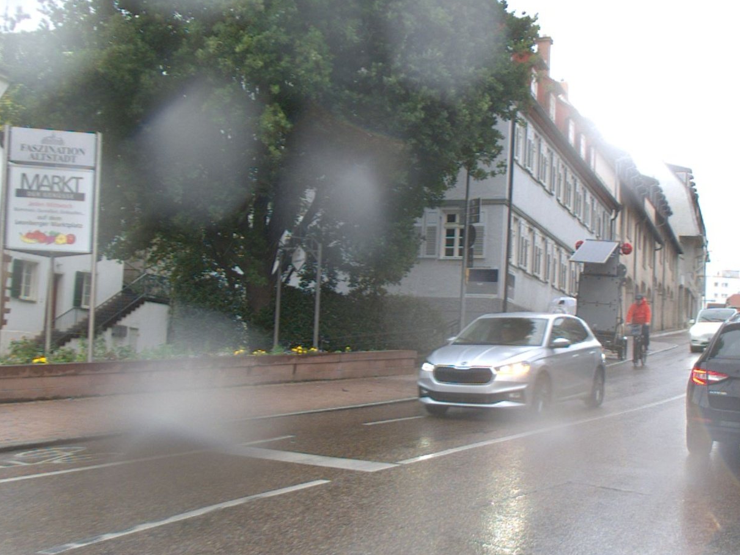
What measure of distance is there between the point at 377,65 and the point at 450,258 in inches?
401

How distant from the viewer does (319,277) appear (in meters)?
25.4

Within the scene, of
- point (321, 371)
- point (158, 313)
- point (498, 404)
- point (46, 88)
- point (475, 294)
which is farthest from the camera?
point (158, 313)

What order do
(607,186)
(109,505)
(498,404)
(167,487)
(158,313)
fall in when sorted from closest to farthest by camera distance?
(109,505) < (167,487) < (498,404) < (158,313) < (607,186)

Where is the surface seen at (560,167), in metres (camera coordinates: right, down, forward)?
(6.79, -3.73, 35.17)

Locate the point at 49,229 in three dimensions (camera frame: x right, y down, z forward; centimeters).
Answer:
(-495, -71, 1525)

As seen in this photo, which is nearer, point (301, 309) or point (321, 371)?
point (321, 371)

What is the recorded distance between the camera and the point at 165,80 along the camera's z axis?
19.7 meters

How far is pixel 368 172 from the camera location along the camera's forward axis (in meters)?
22.6

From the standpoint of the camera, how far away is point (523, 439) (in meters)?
11.1

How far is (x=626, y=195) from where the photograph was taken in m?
51.4

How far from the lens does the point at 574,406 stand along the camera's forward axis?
14780 mm

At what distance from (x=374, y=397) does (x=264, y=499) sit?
8508 millimetres

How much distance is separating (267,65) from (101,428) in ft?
30.2

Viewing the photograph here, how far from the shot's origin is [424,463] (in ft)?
30.5

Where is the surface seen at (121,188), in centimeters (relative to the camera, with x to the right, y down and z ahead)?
(-531, -181, 2108)

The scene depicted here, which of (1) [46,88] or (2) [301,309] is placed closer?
(1) [46,88]

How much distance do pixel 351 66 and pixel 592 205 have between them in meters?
23.4

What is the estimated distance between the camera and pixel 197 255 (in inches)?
883

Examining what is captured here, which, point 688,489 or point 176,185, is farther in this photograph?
point 176,185

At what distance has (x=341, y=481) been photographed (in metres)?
8.28

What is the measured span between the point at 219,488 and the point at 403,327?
55.4ft

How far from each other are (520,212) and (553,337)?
50.2 ft
